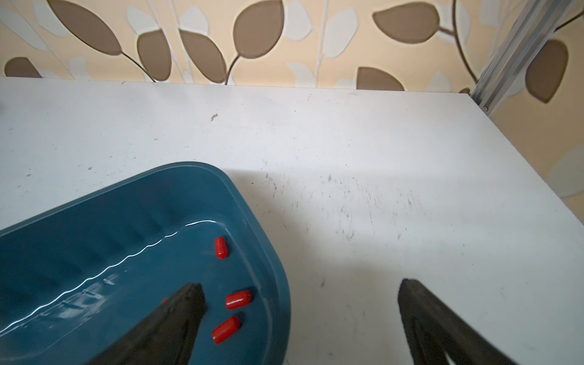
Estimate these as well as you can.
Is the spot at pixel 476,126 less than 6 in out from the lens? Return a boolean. false
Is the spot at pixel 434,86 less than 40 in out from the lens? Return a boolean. true
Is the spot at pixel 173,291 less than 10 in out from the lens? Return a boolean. true
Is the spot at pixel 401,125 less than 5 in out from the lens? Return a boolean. false
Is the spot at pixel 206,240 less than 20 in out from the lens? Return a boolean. true
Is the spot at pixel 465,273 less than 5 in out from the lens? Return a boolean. false
